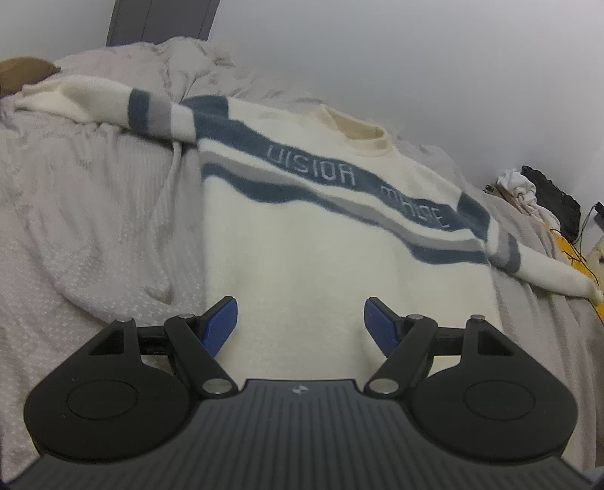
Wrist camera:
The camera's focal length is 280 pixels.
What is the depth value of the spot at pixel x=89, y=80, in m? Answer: 0.329
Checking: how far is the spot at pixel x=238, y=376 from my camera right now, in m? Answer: 0.151
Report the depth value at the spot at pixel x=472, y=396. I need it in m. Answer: 0.050
